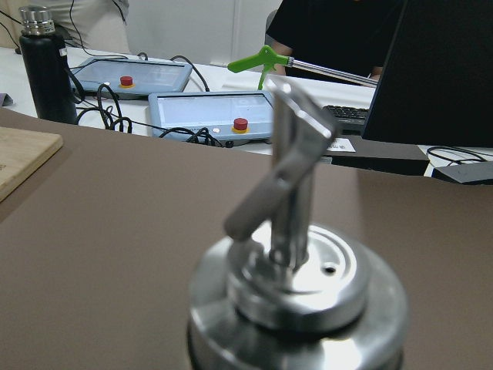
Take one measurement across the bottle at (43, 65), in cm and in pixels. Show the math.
True size ≈ 7.0 cm
Edges: (26, 70), (66, 60)
Size in the image = √((66 - 26)² + (70 - 60)²) = 41 px
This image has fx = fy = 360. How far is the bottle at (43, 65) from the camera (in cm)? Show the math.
Depth = focal length · true size / size in the image = 360 · 7.0 / 41 = 61.5 cm
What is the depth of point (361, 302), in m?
0.164
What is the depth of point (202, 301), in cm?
17.7
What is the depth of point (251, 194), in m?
0.149
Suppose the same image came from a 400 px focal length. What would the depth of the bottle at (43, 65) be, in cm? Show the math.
Depth = focal length · true size / size in the image = 400 · 7.0 / 41 = 68.3 cm
